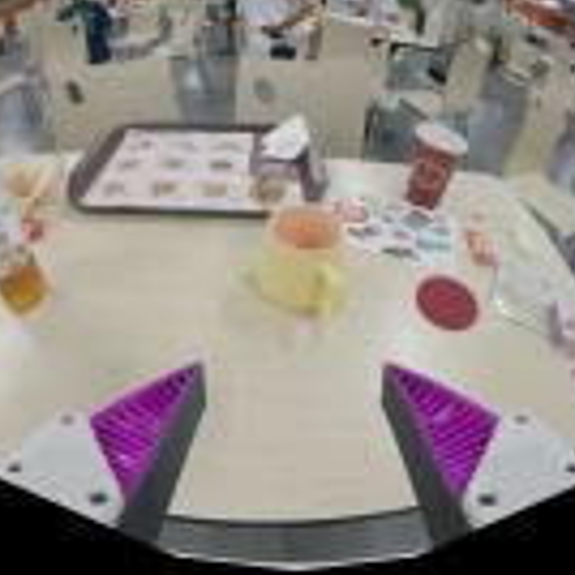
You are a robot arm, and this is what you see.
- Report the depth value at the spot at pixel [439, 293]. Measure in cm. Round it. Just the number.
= 46
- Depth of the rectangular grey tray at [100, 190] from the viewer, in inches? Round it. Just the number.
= 22
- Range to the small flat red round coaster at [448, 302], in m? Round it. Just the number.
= 0.45
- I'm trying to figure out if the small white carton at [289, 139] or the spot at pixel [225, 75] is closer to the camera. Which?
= small white carton at [289, 139]
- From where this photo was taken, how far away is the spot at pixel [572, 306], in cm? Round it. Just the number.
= 46
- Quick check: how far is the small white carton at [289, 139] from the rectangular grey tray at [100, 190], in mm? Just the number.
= 354
